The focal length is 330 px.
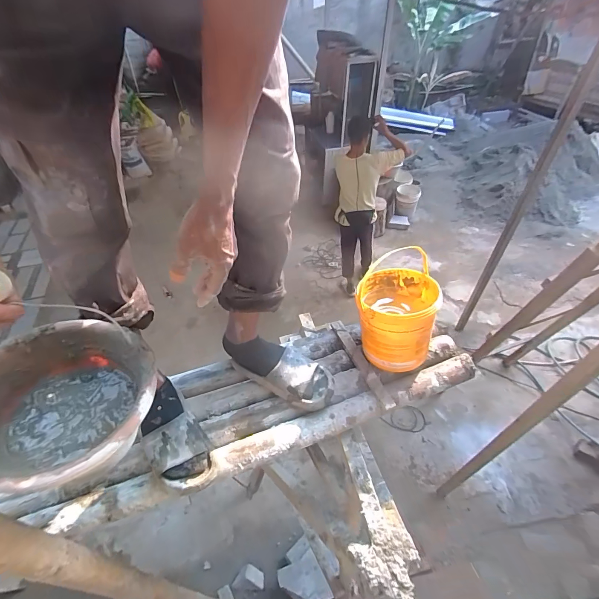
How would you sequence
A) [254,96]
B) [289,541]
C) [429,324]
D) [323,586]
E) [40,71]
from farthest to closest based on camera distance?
[289,541], [323,586], [429,324], [40,71], [254,96]

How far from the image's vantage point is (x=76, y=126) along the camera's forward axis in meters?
0.46

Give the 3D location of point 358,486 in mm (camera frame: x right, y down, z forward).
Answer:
(130, 413, 736)

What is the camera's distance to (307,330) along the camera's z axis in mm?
1051

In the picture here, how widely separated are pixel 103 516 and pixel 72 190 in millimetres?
631

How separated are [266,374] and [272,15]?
0.69 meters

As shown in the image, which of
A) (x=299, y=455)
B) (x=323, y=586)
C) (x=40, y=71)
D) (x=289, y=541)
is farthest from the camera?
(x=299, y=455)

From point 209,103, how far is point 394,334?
575 millimetres

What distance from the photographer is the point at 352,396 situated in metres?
0.83

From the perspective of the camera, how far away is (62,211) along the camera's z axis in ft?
1.55

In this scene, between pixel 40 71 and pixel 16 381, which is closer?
pixel 40 71

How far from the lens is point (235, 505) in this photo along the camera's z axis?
2.36 meters

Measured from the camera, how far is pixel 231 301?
2.268ft

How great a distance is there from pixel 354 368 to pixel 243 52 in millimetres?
709

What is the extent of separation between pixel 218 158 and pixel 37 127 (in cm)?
25.4

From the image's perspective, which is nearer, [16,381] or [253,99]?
[253,99]

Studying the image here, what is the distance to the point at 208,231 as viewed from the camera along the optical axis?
0.43 metres

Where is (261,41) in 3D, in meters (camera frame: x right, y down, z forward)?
(-0.038, -0.264, 0.338)

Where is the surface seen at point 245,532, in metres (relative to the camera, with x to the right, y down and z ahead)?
(-0.366, 1.581, 2.258)

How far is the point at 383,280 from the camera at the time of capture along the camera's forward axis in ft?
2.90

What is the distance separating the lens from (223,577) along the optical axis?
2.11 meters

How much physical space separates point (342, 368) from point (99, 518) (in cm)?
61.6

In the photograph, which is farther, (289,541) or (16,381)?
(289,541)
